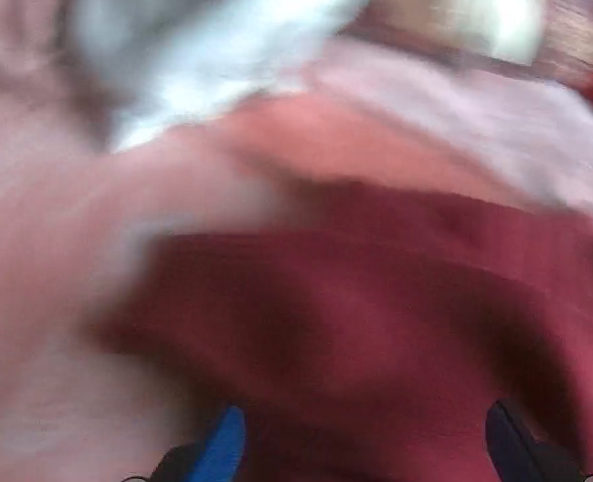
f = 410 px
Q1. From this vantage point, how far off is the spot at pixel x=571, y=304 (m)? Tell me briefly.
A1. It's 0.213 m away.

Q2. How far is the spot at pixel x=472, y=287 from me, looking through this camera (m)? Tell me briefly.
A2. Roughly 0.198 m.

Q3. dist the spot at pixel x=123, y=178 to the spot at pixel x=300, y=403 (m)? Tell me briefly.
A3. ~0.173 m

